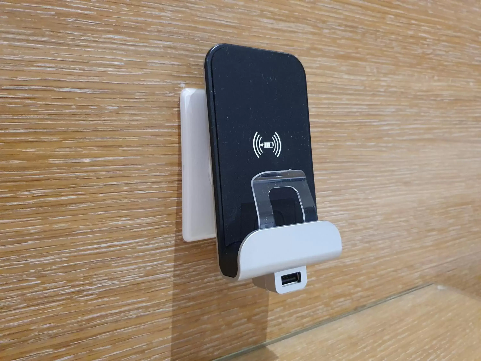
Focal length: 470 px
(1) whether the surface at column 183, row 262 is farther from the viewer than the surface at column 318, row 42
Solution: No
(2) Is the surface at column 150, row 231 at a shallower depth than the surface at column 396, row 188?
Solution: Yes
(3) From where this photo was taken, how far away is the wireless charger at pixel column 253, row 169?
Solution: 25 centimetres
(4) Find the depth of the black charging pad at pixel column 255, row 138.
Solution: 25 centimetres
